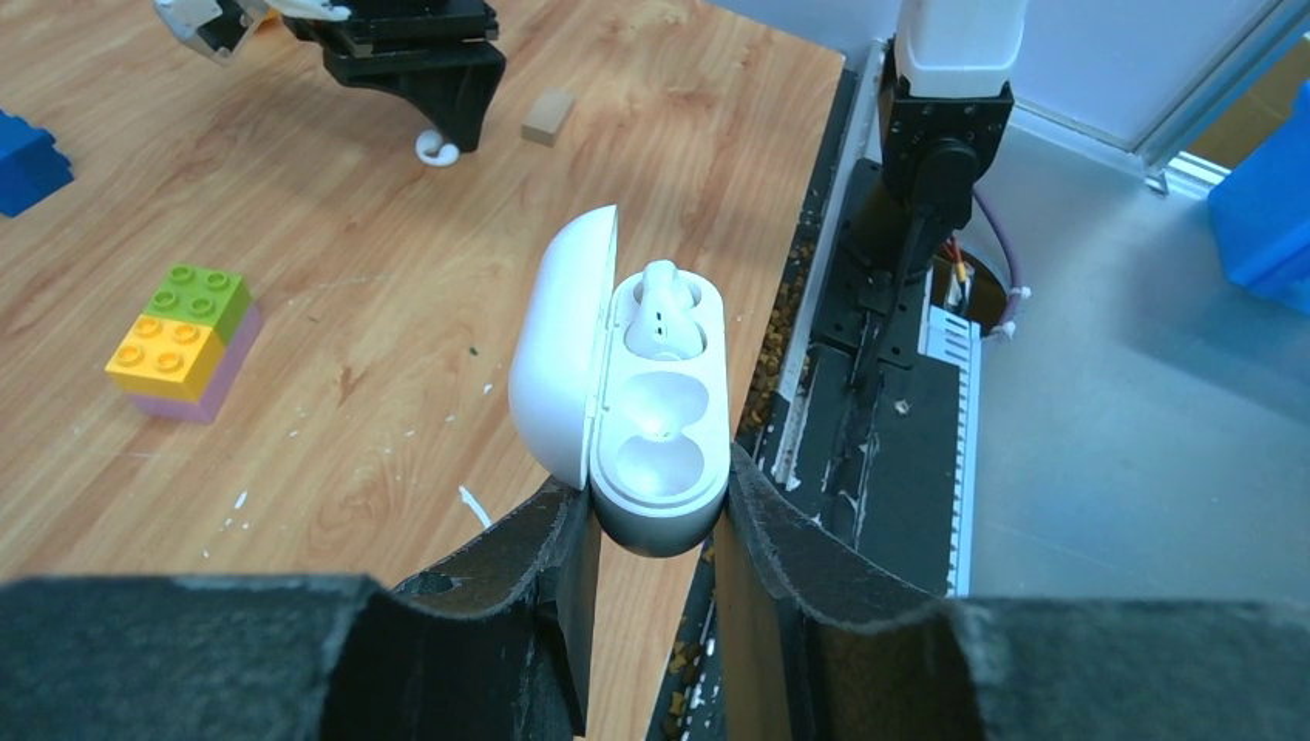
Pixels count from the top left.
Looking from the camera, where would a wedge on the lid stop it from drifting sideways into the blue brick located at (34,165), left or right?
Answer: left
If I stand where the camera is, which way do I move my hand to go from the lid to the blue brick located at (34,165), right or left?
Answer: left
A robot ignoring depth compares the image sizes of the blue brick located at (34,165) and the lid. Would it overestimate or underestimate the true size of the lid relative to the blue brick located at (34,165)?
Answer: overestimate
